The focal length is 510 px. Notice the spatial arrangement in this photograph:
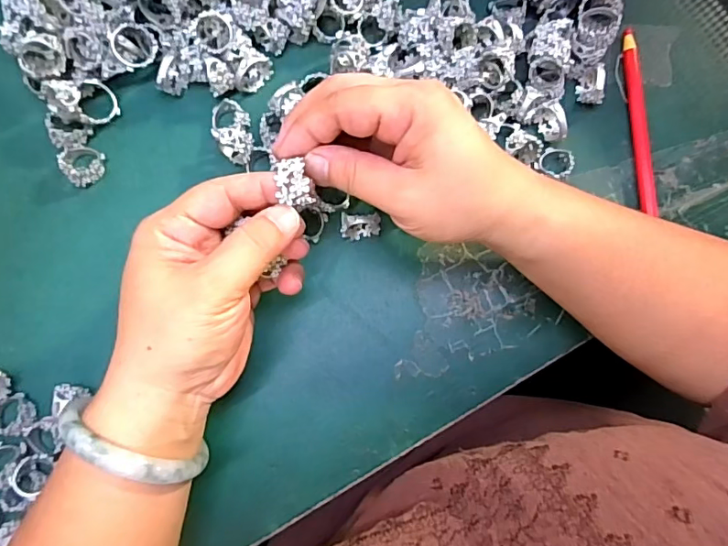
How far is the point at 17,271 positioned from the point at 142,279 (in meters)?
0.14

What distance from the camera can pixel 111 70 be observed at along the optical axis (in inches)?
12.22

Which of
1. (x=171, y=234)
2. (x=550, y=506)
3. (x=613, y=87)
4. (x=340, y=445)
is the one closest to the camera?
(x=550, y=506)

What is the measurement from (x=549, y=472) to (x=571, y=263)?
9.7 cm

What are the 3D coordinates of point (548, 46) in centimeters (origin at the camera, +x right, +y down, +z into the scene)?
(11.1, -13.6, 30.1)

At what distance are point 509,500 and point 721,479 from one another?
0.08 meters

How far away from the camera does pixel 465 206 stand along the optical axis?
0.23 meters

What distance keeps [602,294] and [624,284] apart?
0.01 metres

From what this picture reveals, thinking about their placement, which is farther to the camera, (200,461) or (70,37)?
(70,37)

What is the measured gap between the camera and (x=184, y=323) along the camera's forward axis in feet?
0.70

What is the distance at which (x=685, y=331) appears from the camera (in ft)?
0.83

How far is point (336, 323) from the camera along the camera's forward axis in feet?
1.01

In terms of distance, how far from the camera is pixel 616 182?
321mm

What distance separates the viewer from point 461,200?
0.740ft

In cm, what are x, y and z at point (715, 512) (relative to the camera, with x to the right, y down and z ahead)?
(12.8, 8.7, 18.0)

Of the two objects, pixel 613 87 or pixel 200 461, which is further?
pixel 613 87

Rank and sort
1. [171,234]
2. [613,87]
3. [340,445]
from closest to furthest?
1. [171,234]
2. [340,445]
3. [613,87]

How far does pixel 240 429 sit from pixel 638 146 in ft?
0.98

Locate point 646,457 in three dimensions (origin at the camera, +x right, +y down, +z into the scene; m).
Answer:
(0.121, 0.079, 0.212)

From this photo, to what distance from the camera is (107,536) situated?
0.740ft

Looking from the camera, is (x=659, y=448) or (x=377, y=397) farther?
(x=377, y=397)

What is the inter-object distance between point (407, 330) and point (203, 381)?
12.2 centimetres

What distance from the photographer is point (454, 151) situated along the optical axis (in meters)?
0.22
